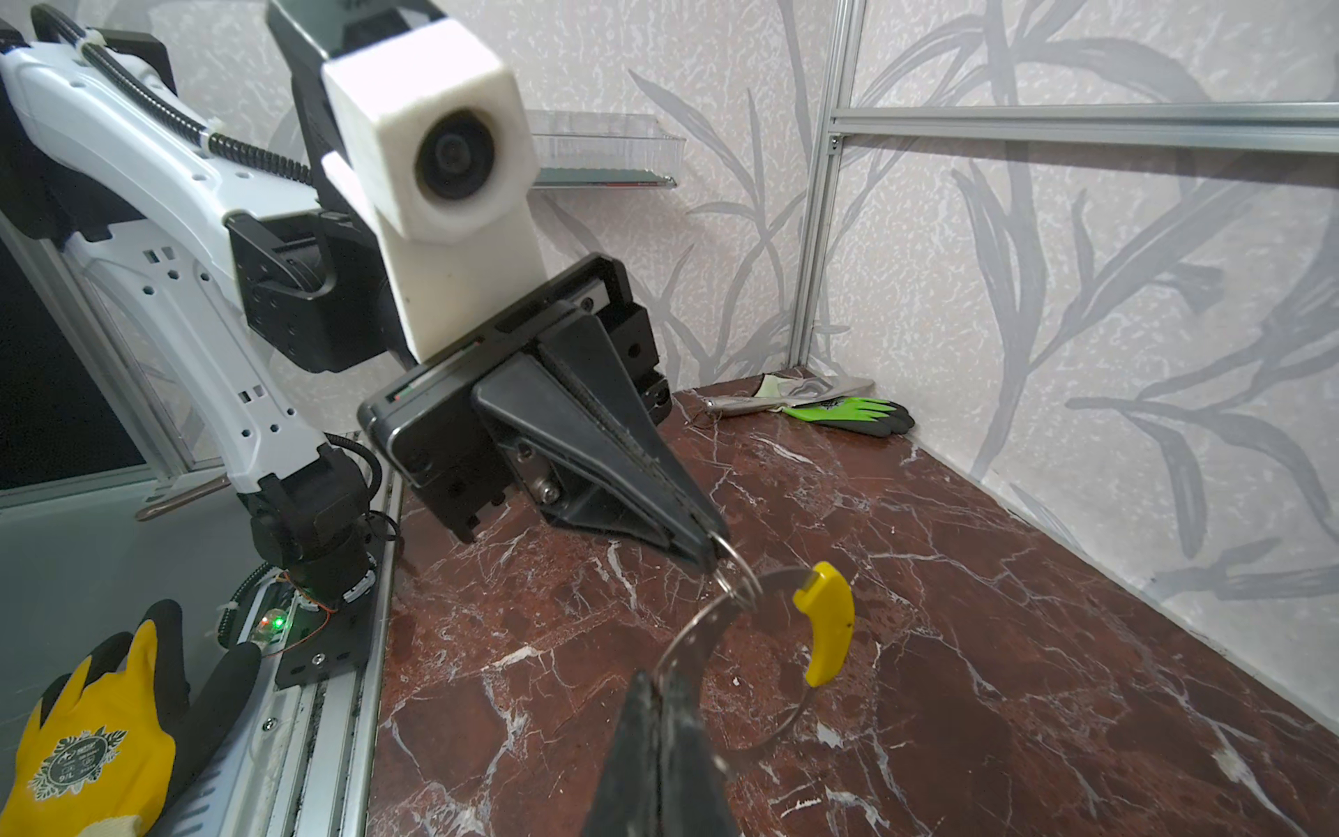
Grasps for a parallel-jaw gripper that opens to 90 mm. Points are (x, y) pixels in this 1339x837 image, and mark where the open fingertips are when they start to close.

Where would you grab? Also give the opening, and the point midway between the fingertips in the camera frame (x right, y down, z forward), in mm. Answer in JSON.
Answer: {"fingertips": [[755, 732], [782, 770]], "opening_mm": 29, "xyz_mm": [89, 235, 359]}

